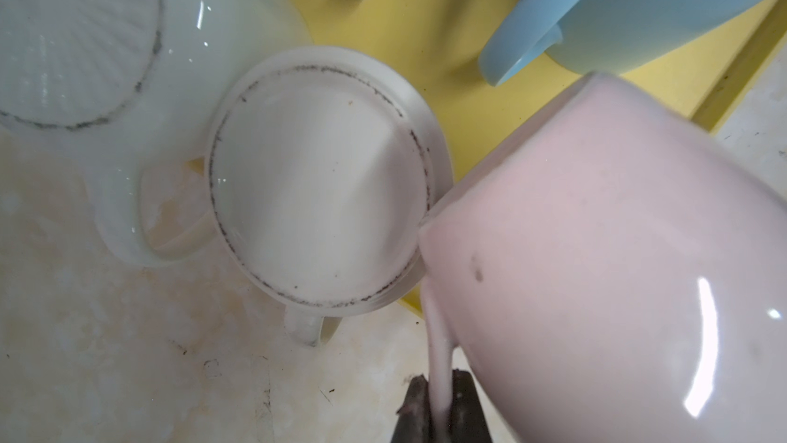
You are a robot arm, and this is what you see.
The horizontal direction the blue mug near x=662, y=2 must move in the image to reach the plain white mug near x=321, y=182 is left.
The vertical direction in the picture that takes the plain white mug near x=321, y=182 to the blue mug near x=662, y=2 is up.
